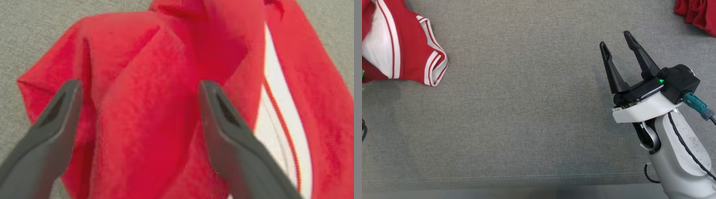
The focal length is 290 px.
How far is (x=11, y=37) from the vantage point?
149 millimetres

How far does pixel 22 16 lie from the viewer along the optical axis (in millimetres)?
156

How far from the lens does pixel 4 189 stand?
0.200ft

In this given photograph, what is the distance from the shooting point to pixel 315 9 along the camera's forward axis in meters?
0.226

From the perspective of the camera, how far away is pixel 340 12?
0.232 meters

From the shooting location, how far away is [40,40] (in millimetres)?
152

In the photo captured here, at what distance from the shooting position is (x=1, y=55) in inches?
5.64

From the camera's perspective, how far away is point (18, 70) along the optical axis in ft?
0.467

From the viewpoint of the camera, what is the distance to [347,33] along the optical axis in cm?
22.1
